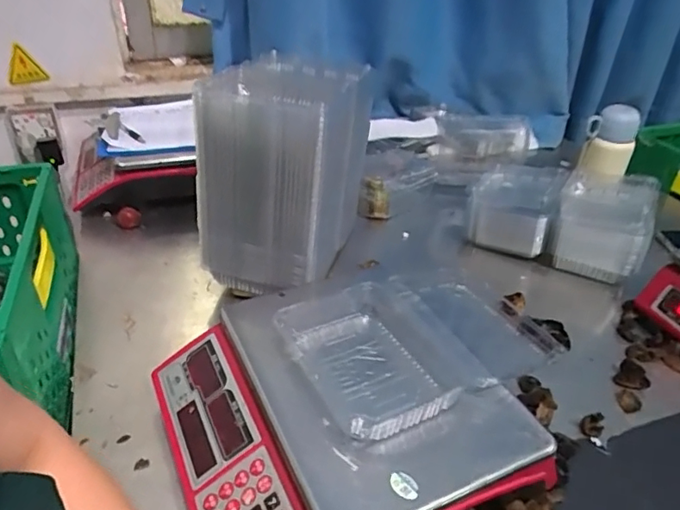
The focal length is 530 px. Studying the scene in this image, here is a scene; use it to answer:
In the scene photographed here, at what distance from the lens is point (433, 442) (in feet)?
1.50

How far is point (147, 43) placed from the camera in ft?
3.58

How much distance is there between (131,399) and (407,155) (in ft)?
2.29

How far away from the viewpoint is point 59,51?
0.99 meters

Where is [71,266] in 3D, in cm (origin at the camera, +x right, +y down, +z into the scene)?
(-38.4, 1.7, 74.8)

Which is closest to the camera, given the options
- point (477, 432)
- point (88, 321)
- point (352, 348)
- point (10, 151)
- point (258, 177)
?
point (477, 432)

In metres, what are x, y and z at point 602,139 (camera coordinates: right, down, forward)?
(0.466, -0.206, 0.955)

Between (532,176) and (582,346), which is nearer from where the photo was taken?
(582,346)

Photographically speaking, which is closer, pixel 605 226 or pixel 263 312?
pixel 263 312

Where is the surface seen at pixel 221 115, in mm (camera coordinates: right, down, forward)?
(-133, -156, 594)

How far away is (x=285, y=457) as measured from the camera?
1.458 ft

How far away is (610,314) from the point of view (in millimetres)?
779

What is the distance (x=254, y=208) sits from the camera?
2.120ft

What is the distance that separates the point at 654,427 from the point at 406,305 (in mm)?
312

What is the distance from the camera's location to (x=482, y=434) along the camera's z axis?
1.520 feet

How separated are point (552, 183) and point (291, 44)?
53.0 centimetres

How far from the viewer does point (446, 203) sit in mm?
1009

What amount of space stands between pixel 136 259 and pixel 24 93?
1.476ft

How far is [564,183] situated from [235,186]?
564 mm

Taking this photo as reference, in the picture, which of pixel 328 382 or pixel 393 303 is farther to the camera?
pixel 393 303

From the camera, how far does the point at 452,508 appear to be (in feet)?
1.38

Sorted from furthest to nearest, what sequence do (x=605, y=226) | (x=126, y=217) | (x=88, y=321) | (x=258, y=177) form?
(x=126, y=217), (x=605, y=226), (x=88, y=321), (x=258, y=177)

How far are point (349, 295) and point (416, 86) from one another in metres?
0.82
